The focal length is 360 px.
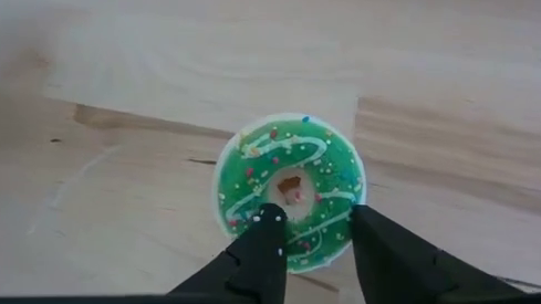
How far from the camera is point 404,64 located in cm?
13.1

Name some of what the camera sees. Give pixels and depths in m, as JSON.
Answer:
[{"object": "small green-iced donut", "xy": [290, 181], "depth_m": 0.108}]

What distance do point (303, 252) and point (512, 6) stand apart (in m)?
0.118

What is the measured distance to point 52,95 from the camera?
0.508 feet

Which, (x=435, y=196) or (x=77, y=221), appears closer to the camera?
(x=435, y=196)

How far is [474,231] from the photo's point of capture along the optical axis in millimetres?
113

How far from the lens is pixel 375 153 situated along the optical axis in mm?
125

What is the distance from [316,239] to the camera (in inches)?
4.17

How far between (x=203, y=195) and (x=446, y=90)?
0.096 m

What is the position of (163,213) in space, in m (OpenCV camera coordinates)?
(-0.039, 0.023, 0.133)

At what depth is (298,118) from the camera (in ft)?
0.359

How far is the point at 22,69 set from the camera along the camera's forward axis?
0.161 m

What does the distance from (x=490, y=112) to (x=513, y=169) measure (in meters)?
0.021

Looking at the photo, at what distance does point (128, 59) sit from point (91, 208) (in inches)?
2.46

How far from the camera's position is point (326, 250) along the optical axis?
10.6 cm

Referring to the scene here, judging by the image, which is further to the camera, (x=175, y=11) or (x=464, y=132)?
(x=175, y=11)

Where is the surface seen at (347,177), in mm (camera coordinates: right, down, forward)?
(23, 8, 107)

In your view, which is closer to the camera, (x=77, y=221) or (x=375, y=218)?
(x=375, y=218)
